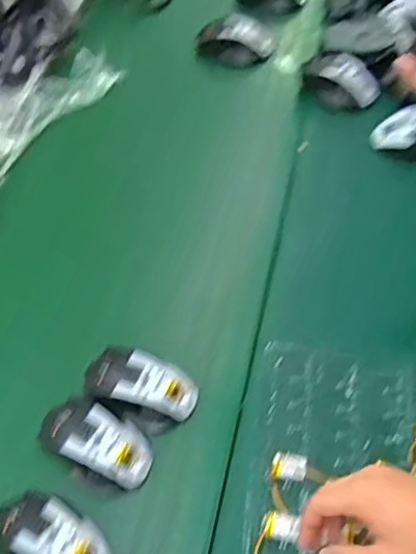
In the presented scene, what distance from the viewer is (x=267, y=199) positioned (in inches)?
33.63

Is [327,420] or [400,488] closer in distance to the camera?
[400,488]

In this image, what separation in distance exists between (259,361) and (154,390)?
126 millimetres

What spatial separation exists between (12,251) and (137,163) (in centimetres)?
21.1

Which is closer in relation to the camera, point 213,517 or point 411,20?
point 213,517

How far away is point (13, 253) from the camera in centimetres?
82.3

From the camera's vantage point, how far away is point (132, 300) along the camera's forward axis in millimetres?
849

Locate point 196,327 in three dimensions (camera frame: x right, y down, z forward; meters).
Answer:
(-0.015, 0.067, 0.790)

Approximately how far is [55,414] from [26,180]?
361 mm

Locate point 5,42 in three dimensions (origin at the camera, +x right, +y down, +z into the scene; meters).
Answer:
(-0.312, -0.353, 1.009)

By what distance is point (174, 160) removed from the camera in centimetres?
90.4

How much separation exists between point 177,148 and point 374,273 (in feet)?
1.124

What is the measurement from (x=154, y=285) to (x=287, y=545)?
413 mm

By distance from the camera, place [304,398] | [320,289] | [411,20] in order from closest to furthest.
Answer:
[304,398]
[320,289]
[411,20]

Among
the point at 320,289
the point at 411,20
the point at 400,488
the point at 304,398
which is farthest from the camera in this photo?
the point at 411,20

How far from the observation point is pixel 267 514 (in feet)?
1.802

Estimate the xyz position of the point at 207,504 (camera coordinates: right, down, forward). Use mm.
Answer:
(0, 229, 595)

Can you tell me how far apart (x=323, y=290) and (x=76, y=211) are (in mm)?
341

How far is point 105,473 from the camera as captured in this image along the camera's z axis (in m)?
0.565

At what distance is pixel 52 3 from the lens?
3.517ft

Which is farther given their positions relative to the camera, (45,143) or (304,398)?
(45,143)

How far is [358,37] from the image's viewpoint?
98.5 centimetres

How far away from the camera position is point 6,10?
106.8 centimetres
